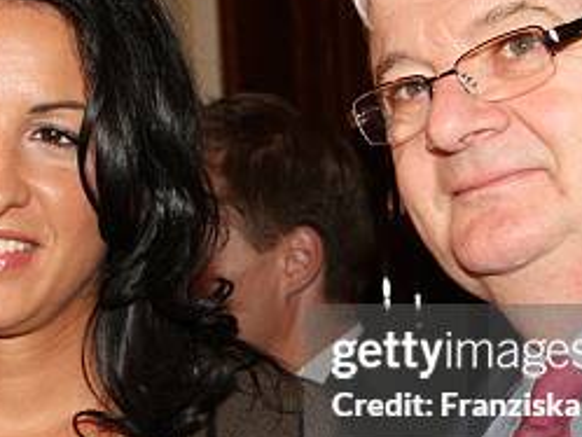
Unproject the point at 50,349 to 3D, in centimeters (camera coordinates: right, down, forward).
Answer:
(-30, 17, 230)

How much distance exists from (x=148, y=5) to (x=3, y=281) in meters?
0.43

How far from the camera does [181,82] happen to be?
92.5 inches

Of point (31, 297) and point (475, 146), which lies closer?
point (475, 146)

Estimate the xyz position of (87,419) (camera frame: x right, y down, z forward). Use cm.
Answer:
(-26, 25, 230)

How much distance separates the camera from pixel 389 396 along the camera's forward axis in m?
2.47

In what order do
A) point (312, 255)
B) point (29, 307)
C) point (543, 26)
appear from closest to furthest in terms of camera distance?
point (543, 26) → point (29, 307) → point (312, 255)

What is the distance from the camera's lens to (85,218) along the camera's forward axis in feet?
7.20

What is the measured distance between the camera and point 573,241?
1.79 meters

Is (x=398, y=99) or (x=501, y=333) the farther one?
(x=501, y=333)

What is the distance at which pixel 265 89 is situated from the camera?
479 cm

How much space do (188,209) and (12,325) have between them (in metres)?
0.30

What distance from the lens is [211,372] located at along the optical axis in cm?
232

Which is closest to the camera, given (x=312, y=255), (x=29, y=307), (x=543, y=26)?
(x=543, y=26)

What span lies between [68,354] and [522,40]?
31.8 inches

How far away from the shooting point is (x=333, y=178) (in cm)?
333

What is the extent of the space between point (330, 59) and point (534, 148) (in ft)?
9.78

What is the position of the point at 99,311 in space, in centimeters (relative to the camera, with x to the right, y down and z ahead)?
(-25, 12, 236)

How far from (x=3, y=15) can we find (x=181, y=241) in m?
0.37

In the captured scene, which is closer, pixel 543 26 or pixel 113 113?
pixel 543 26

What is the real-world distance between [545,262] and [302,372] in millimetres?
1327

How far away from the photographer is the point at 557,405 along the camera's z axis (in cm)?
182

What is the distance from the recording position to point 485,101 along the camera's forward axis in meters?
1.81
